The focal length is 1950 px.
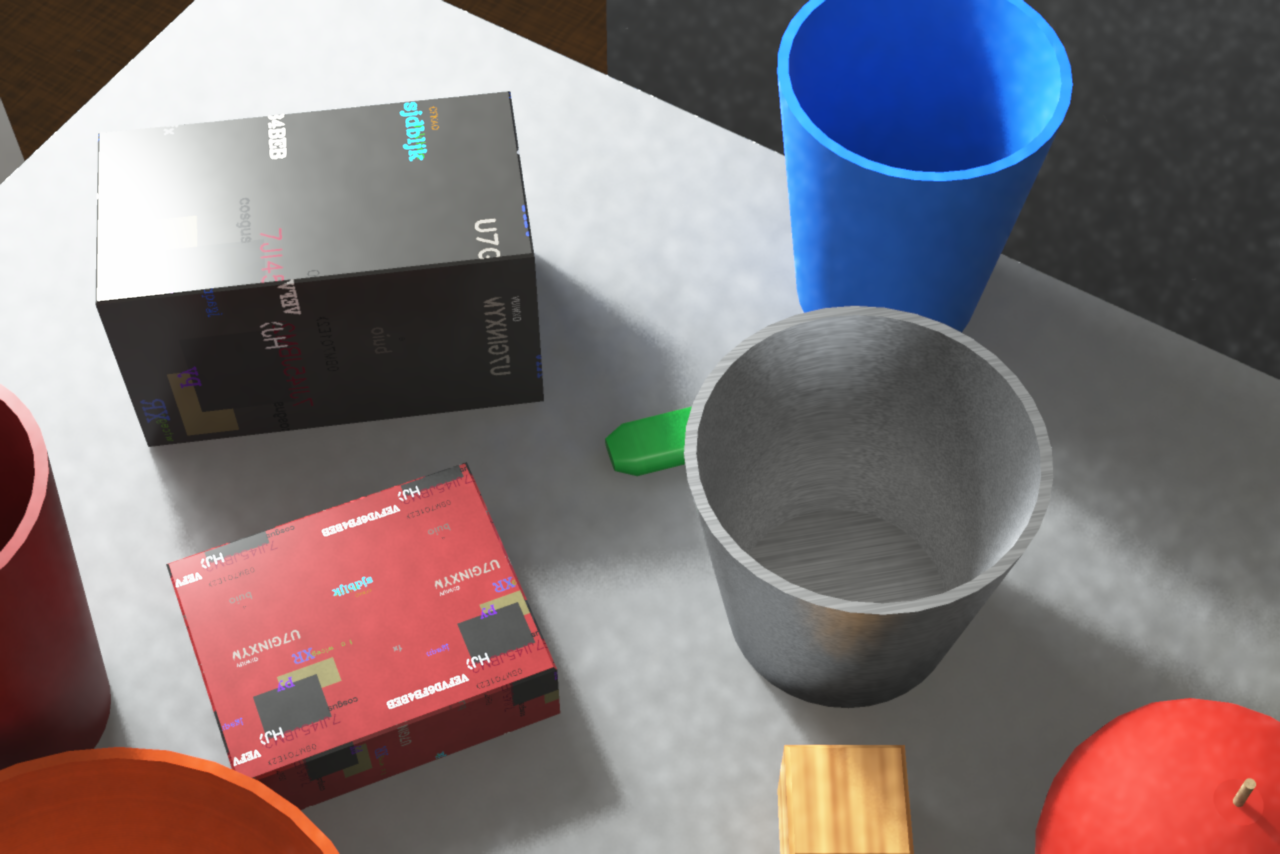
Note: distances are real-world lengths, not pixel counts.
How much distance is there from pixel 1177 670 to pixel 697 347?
6.76 inches

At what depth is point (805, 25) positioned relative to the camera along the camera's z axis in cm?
54.8

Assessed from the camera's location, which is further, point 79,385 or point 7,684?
point 79,385

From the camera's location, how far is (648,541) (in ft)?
1.85

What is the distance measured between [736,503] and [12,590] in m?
0.19

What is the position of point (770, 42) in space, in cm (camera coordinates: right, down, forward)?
(6.5, -19.3, 97.8)

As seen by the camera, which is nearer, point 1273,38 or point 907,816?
point 907,816

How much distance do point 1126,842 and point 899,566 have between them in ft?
0.42

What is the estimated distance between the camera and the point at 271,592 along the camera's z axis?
52.2cm

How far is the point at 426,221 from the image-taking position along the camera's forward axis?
53.8cm

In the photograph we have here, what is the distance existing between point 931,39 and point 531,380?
6.08 inches

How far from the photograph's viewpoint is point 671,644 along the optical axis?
0.55 metres

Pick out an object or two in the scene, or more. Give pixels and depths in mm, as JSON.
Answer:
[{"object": "box", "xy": [365, 639], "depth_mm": 514}]

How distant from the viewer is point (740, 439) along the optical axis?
0.52 meters

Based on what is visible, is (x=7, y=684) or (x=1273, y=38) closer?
(x=7, y=684)

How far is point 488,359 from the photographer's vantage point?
56.8cm

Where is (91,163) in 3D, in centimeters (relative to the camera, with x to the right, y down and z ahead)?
(-18.1, -8.7, 64.4)

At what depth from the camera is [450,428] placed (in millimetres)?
585
